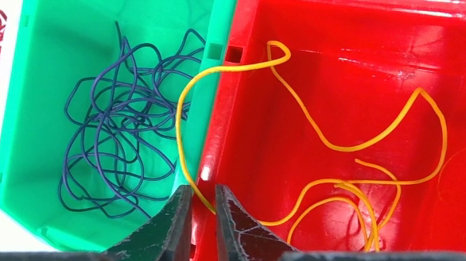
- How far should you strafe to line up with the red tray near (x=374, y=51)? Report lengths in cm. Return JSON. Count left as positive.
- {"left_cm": -9.3}
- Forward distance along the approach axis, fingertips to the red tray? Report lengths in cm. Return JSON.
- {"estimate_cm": 7.8}
